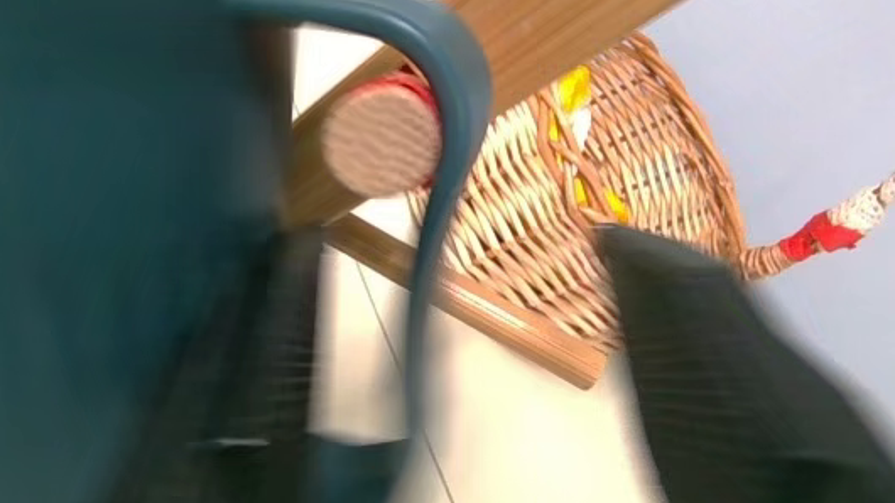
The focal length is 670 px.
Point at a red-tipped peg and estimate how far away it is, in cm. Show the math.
Pixel: (380, 137)
Edges: (321, 157), (438, 118)
Apparent span = sqrt((438 - 321)^2 + (157 - 118)^2) = 123 px
Actual span ≈ 1.6 cm
Depth = focal length * actual span / apparent span = 670 * 1.6 / 123 = 8.7 cm
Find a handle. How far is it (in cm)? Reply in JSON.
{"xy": [463, 98], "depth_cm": 7.9}
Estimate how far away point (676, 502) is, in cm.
7.4
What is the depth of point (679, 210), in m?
0.38
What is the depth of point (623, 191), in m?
0.38
